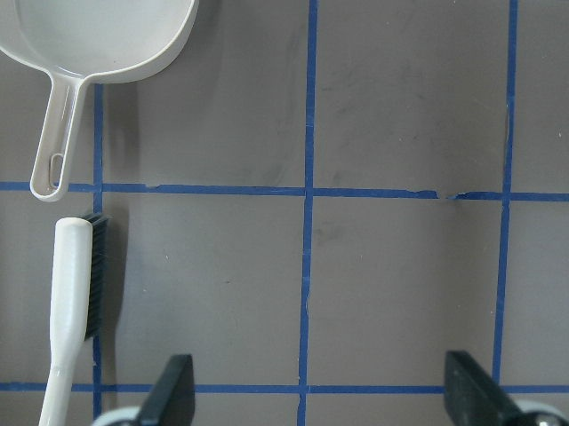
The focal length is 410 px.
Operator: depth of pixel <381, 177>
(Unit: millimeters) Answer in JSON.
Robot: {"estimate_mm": 483}
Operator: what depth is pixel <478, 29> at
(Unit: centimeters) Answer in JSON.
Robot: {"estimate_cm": 47.6}
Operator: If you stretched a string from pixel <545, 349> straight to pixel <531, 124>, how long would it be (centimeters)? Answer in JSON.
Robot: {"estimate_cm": 27.4}
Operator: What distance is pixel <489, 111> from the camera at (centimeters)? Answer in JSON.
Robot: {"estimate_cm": 48.2}
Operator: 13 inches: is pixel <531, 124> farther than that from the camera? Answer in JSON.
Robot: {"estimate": true}
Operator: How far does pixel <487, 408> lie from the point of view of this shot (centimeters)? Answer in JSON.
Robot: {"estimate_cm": 11.4}
